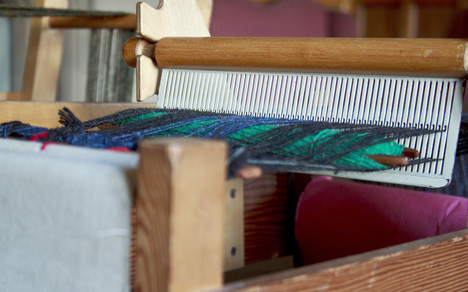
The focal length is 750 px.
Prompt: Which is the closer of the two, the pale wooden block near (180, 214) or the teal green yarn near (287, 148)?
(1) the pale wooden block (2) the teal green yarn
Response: 1

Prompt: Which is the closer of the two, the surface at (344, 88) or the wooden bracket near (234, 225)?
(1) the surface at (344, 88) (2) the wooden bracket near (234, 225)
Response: 2

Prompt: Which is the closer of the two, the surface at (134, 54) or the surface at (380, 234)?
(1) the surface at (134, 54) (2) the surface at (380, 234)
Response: 2

